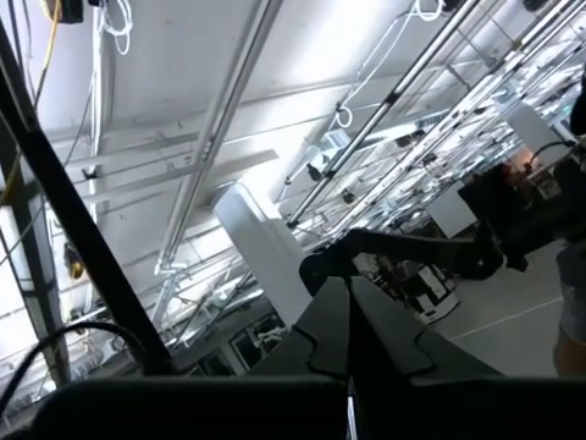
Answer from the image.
> Which has the larger depth value, the surface at (474, 121) or the surface at (209, 36)?
(1) the surface at (209, 36)
(2) the surface at (474, 121)
(2) the surface at (474, 121)
> Looking at this photo, would you say the surface at (238, 47) is nearer to the camera than the surface at (296, 50)?
(1) No
(2) Yes
(2) Yes
> closer to camera: the surface at (324, 27) or the surface at (47, 258)?
(1) the surface at (47, 258)
(2) the surface at (324, 27)
(1) the surface at (47, 258)
> 1m: is the surface at (42, 326) farther than that from the camera?
(1) No
(2) Yes
(2) Yes
> In three-dimensional space, how far apart are the surface at (238, 47) and the surface at (209, 36)?
(1) 0.14m
(2) 0.10m
(3) 0.20m
(3) 0.20m
